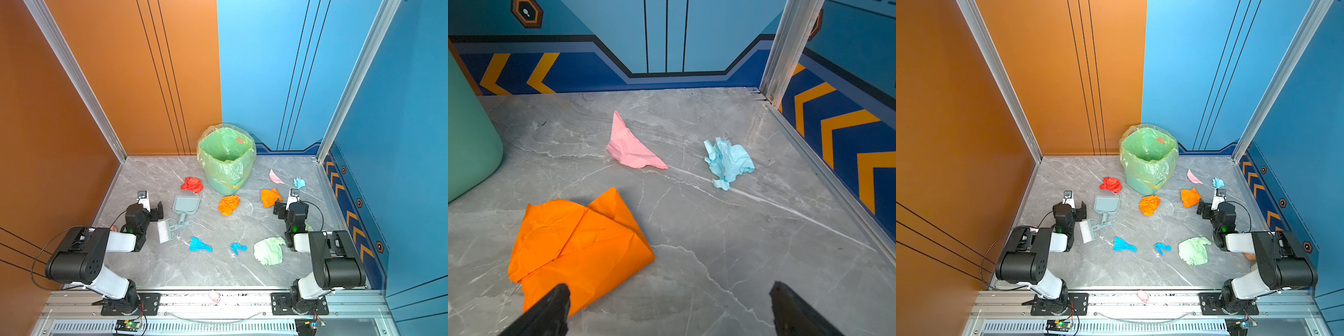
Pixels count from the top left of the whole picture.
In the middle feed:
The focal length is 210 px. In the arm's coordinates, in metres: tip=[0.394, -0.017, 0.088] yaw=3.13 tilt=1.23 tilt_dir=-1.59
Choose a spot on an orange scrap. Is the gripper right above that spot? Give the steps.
Orange scrap: pixel (577, 243)
Spot straight below the gripper: (665, 328)
Gap right in the image ≈ -0.072 m
Gap up in the image ≈ 0.050 m
Image right, in the arm's axes = (cos(yaw), sin(yaw)) = (cos(3.13), sin(3.13)) = (-1.000, 0.012)
Image up, in the arm's axes = (-sin(yaw), cos(yaw)) = (-0.012, -1.000)
Move = gap right · image right + gap up · image up = -0.072 · (-1.000, 0.012) + 0.050 · (-0.012, -1.000) = (0.071, -0.051) m
Goal = tip + move = (0.394, -0.017) + (0.071, -0.051) = (0.465, -0.068) m
Length of the move = √(0.071² + (-0.051)²) = 0.087 m
Lined up (within 0.02 m)? 0.087 ≥ 0.02, so no
